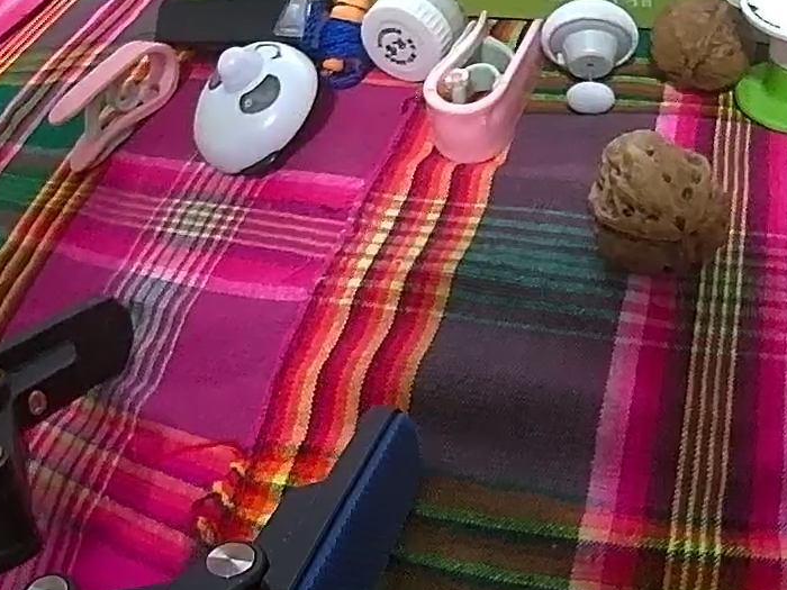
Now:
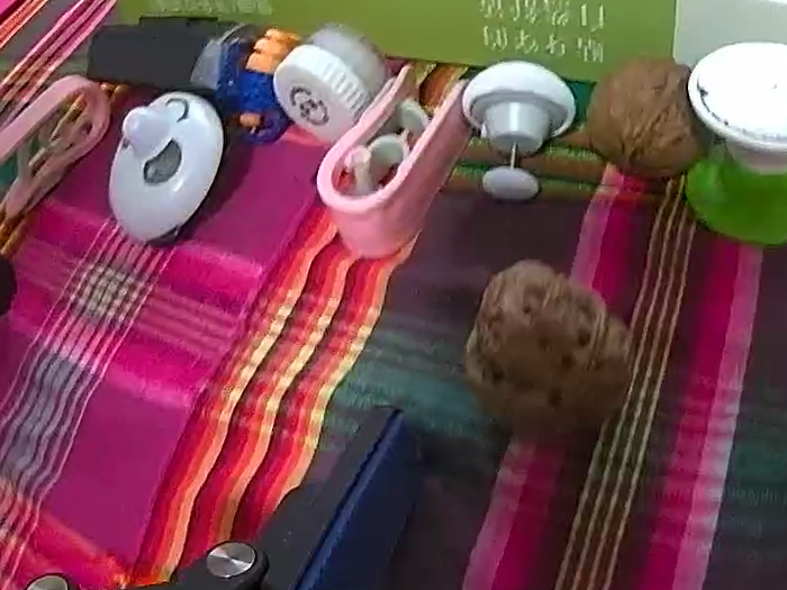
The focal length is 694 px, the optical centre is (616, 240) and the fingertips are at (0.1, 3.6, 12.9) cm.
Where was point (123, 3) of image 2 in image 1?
out of view
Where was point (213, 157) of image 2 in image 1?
[308, 91]
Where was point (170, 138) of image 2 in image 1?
[266, 73]
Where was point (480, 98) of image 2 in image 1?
[561, 27]
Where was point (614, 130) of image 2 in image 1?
[678, 47]
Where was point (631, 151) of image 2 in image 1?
[694, 62]
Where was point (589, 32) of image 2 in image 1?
out of view
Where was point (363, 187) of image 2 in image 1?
[465, 99]
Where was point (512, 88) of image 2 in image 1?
[588, 16]
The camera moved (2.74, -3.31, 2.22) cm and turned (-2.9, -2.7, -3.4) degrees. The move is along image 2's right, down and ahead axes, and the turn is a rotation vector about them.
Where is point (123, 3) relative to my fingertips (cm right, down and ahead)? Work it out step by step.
Same point in image 1: out of view, so can't triangulate
Estimated depth ~ 19.0 cm
Right of the camera ~ -17.6 cm
Down from the camera ~ -8.4 cm
Offset = (right, down, depth) - fingertips = (-17.6, -8.4, 19.0) - (0.1, 3.6, 12.9) = (-17.7, -12.0, 6.1) cm
If I closed now, would that point be between the fingertips? no
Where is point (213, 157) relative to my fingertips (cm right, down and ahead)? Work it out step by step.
Same point in image 1: (308, 91)
Lens distortion: too large to triangulate
Estimated depth ~ 14.7 cm
Right of the camera ~ -9.8 cm
Down from the camera ~ -2.0 cm
Offset = (right, down, depth) - fingertips = (-9.8, -2.0, 14.7) - (0.1, 3.6, 12.9) = (-9.9, -5.6, 1.8) cm
If I closed now, would that point be between the fingertips? no
